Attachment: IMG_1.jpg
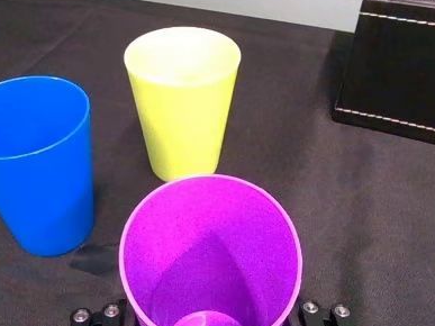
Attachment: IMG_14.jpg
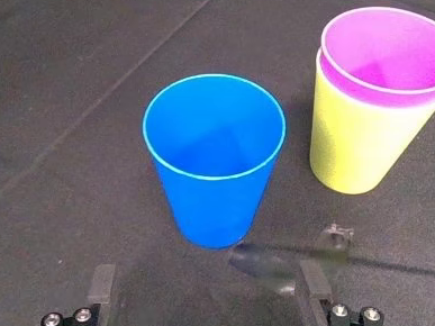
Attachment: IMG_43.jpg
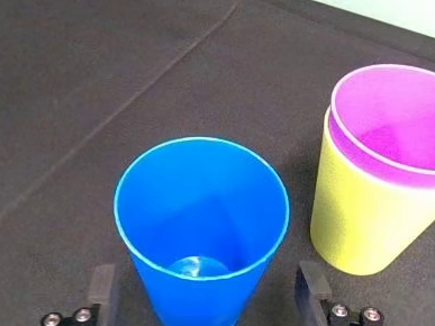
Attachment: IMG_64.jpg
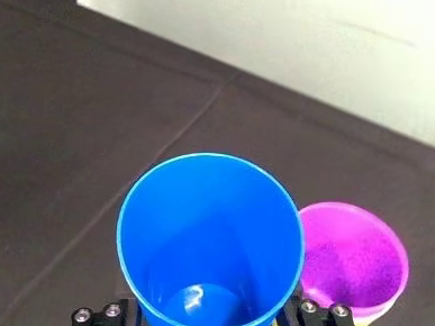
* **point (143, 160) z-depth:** 40 centimetres
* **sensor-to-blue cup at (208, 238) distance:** 19 centimetres
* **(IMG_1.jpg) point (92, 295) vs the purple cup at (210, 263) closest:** the purple cup at (210, 263)
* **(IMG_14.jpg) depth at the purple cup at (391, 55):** 25 centimetres
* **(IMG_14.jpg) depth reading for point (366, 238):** 26 centimetres
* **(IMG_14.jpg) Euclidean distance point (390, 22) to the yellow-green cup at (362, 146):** 7 centimetres
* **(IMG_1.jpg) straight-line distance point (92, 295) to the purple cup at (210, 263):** 7 centimetres
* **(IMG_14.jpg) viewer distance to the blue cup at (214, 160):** 26 centimetres
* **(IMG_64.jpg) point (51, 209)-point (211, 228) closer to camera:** point (211, 228)
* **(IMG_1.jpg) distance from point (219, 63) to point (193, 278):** 13 centimetres
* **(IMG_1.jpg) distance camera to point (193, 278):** 19 centimetres
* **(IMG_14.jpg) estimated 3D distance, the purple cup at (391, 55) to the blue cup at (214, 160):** 11 centimetres
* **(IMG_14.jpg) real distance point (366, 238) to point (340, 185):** 3 centimetres
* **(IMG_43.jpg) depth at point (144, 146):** 29 centimetres
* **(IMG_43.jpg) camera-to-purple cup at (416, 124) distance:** 22 centimetres
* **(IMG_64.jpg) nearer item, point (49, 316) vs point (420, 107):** point (49, 316)
